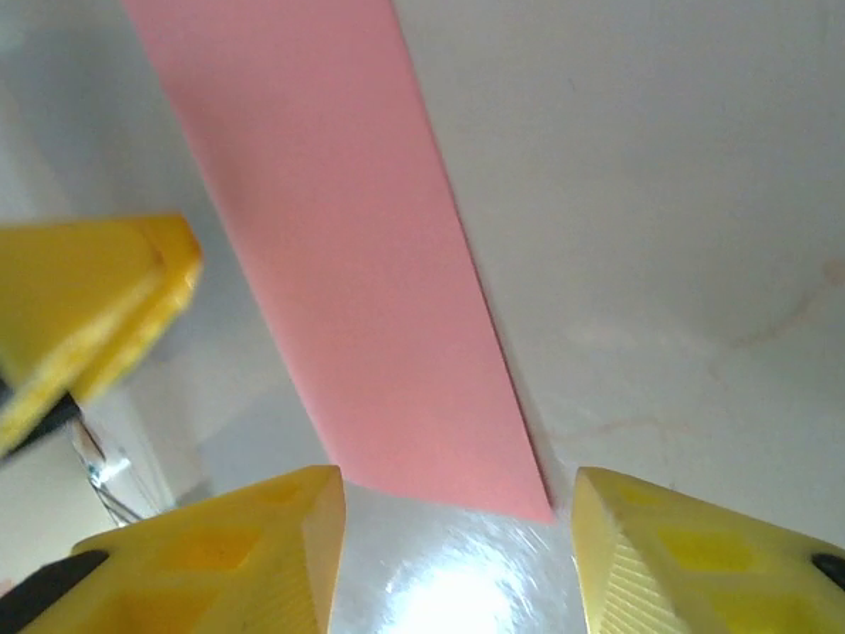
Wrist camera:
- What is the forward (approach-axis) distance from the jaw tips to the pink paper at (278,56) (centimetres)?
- Approx. 8.1 centimeters.
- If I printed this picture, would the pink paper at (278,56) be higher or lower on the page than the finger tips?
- In the picture, the pink paper at (278,56) appears higher than the finger tips.
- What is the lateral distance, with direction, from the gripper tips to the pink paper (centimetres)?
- For the pink paper: 4.5 centimeters to the left.
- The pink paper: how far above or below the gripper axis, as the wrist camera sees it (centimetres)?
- 6.3 centimeters up.
